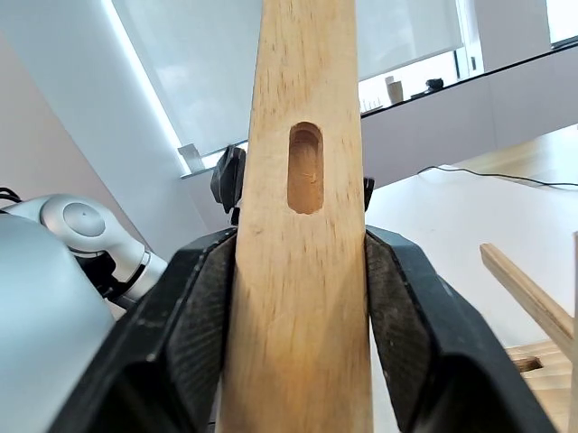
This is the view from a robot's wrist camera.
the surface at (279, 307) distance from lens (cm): 7.8
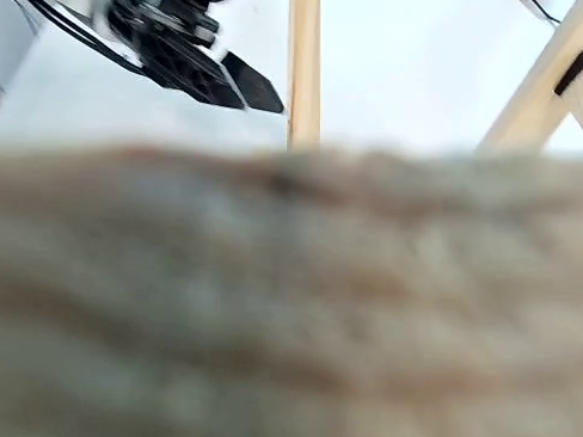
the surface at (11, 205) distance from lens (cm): 9.2
